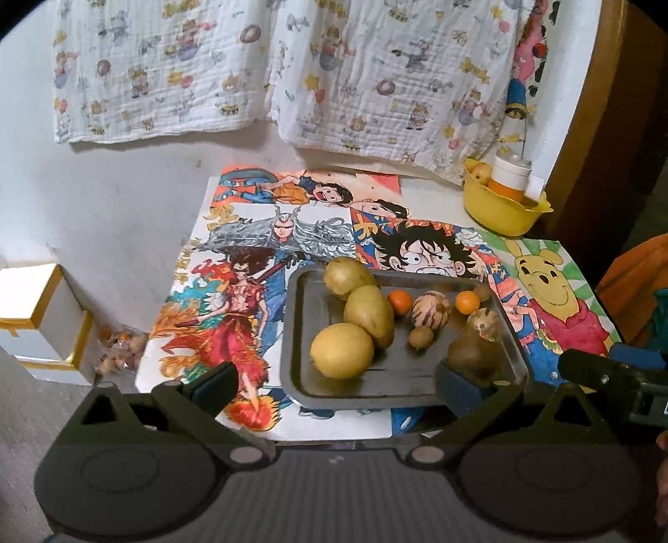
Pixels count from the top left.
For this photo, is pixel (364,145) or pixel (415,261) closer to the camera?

pixel (415,261)

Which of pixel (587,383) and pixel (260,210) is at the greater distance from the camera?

pixel (260,210)

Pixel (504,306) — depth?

42.7 centimeters

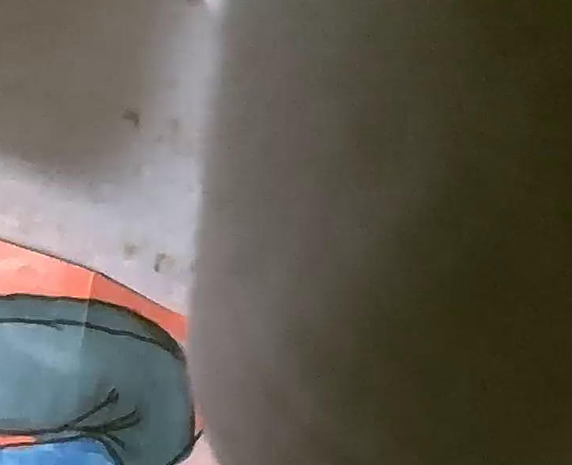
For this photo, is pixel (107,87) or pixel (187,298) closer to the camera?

pixel (107,87)

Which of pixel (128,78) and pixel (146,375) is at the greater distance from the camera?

pixel (146,375)

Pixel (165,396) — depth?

16.8 centimeters

